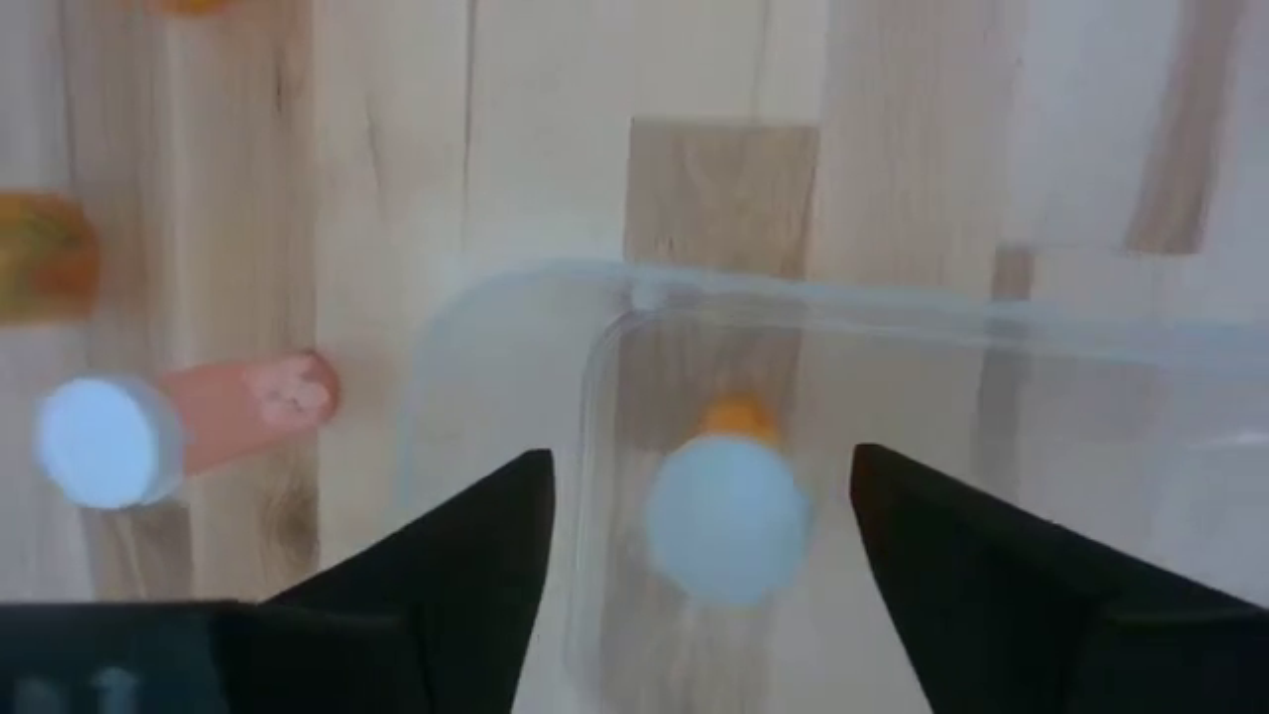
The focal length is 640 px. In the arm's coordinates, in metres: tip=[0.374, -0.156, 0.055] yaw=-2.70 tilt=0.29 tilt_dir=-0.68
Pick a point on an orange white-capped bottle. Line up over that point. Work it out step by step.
Orange white-capped bottle: pixel (724, 504)
Where the gripper would land: (699, 475)
Error right in the picture ≈ 0.005 m
Error up in the picture ≈ -0.002 m
Picture right, in the arm's axes = (cos(yaw), sin(yaw)) = (cos(-2.70), sin(-2.70)) = (-0.904, -0.427)
Picture up, in the arm's axes = (-sin(yaw), cos(yaw)) = (0.427, -0.904)
Move = error right × picture right + error up × picture up = 0.005 × (-0.904, -0.427) + (-0.002) × (0.427, -0.904) = (-0.005, 0.000) m
Goal = tip + move = (0.374, -0.156) + (-0.005, 0.000) = (0.369, -0.156) m
Distance to move = √((-0.005)² + 0.000²) = 0.005 m
Already lined up (within 0.02 m)? 0.005 < 0.02, so yes
